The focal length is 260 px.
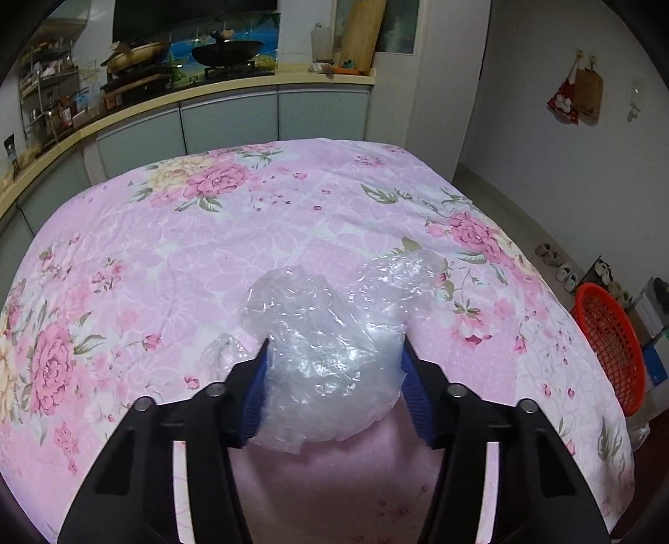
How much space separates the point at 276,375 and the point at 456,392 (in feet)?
0.209

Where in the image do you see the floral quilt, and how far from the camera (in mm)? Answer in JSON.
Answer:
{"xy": [209, 234], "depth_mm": 207}

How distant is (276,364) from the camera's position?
0.090 meters

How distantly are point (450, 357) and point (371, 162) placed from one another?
283mm

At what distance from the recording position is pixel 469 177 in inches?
79.97

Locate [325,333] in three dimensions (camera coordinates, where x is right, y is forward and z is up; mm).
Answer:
(-3, 96, -21)

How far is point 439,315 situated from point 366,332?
9.2cm

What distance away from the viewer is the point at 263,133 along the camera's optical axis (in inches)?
33.14

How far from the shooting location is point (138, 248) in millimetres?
188

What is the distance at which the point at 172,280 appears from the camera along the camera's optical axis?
17.0 centimetres

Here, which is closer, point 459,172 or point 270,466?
point 270,466

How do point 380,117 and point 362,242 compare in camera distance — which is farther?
point 380,117

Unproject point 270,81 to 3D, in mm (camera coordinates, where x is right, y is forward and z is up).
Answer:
(-227, 701, 696)

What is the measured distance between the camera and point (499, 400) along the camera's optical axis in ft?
0.412

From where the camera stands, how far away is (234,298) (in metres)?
0.167

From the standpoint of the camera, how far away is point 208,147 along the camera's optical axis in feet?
2.581

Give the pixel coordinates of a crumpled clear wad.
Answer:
[322, 356]

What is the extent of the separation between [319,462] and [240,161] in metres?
0.336

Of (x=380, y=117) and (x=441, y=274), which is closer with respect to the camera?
(x=441, y=274)
